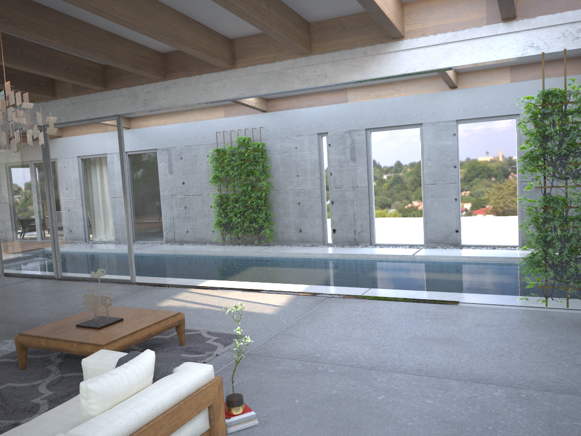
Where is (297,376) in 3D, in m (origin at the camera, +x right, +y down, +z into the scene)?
(0.06, 1.29, 4.11)

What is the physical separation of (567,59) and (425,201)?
351 centimetres

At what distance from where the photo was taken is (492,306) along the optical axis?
582 cm

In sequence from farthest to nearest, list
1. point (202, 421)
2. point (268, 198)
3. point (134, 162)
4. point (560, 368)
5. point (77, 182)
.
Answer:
point (134, 162) → point (268, 198) → point (77, 182) → point (560, 368) → point (202, 421)

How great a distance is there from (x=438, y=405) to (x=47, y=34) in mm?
5463

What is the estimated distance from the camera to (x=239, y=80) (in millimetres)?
6862

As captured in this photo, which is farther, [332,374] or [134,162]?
[134,162]

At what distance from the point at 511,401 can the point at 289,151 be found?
8.51 meters

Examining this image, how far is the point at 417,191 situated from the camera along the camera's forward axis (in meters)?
10.2

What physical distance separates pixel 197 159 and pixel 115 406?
10310mm

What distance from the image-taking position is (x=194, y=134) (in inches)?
491

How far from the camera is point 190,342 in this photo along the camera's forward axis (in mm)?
5101

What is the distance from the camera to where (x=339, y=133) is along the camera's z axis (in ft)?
35.4

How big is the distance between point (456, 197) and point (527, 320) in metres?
4.94

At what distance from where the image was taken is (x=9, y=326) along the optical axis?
6.14 m

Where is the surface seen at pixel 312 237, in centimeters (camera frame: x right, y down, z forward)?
(50, 44, 1133)

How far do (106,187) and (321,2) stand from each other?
4730 millimetres

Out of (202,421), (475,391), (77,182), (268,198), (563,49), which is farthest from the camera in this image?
(268,198)

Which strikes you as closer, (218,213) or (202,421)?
(202,421)

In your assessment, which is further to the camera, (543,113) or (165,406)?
(543,113)

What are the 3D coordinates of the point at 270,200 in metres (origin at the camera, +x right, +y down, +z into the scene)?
(-0.47, -0.42, 11.72)

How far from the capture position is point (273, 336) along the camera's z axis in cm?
514

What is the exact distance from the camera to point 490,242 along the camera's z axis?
9733 mm
